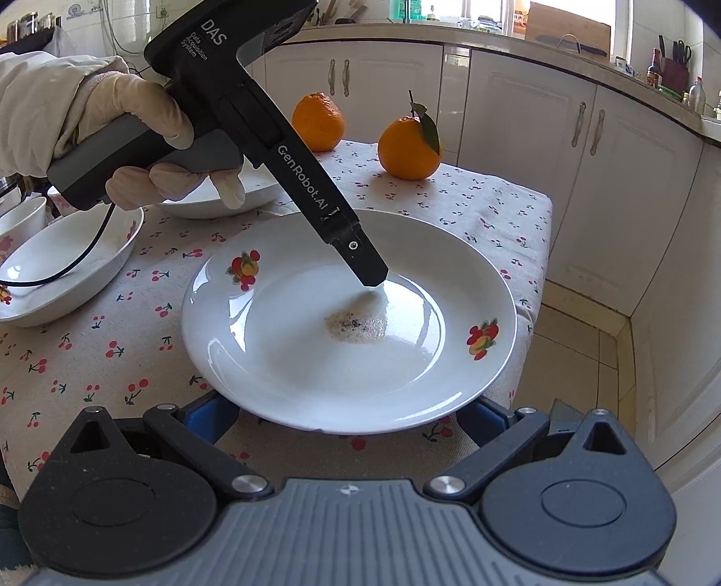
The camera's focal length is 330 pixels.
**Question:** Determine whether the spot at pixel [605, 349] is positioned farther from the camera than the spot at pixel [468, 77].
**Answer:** yes

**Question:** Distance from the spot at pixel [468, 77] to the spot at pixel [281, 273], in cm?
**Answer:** 95.8 cm

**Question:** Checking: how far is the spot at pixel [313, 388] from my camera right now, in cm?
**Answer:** 14.5 cm

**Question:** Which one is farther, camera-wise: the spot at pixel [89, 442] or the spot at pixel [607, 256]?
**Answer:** the spot at pixel [607, 256]

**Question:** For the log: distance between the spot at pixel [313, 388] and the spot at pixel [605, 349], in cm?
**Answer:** 116.5 cm

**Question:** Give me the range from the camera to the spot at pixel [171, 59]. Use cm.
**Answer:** 10.2 cm

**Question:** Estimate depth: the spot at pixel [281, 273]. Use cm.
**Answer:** 20.2 cm

